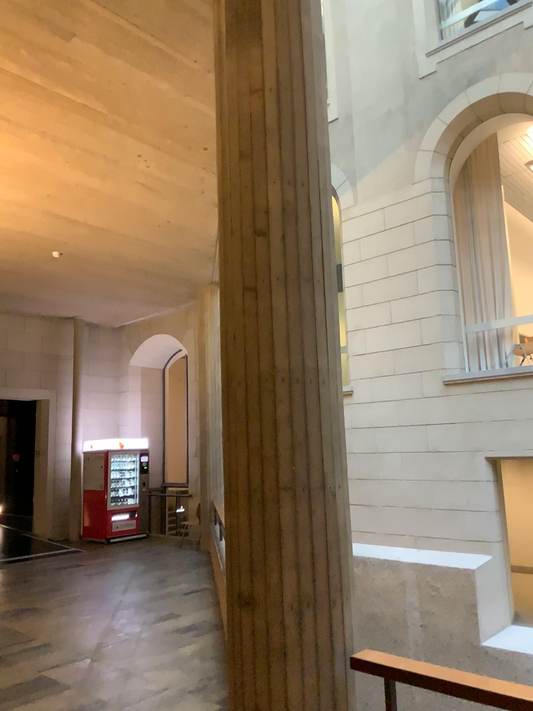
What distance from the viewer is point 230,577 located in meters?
2.39

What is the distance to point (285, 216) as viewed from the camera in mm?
2521

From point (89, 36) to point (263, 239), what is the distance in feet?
9.42

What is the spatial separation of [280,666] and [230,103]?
7.75 ft

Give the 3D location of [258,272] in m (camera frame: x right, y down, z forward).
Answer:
(-0.03, -0.32, 2.50)

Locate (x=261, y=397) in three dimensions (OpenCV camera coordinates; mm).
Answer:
(-18, 200, 2398)

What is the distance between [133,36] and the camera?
4.41m

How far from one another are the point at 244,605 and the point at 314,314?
1.20m

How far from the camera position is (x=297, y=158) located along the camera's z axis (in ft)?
8.52

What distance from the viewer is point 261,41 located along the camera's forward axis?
2.66 m

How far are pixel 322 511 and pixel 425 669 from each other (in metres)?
0.64

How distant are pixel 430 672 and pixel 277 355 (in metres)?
1.25

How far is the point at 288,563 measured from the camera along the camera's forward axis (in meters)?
2.27

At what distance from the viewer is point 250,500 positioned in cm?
238

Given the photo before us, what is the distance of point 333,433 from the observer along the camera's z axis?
243cm

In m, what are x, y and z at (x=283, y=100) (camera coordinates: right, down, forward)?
(0.08, -1.10, 2.62)

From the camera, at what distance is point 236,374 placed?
2.45 m
